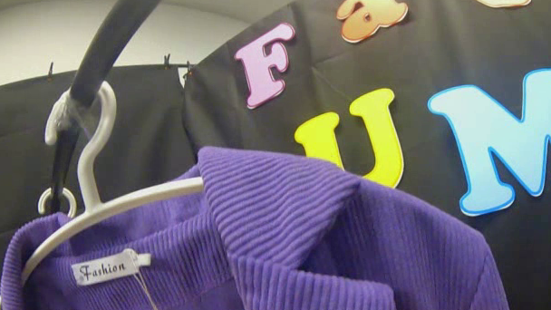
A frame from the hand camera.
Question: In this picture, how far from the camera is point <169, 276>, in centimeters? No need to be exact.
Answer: Around 16 centimeters

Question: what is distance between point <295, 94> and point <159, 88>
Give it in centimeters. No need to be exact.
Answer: Around 72 centimeters

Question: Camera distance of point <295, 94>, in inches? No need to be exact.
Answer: Around 37 inches

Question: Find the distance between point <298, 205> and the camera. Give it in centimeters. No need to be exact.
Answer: Around 13 centimeters

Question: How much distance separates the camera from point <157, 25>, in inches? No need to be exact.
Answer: Around 67 inches

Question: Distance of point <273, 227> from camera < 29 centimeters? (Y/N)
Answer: Y

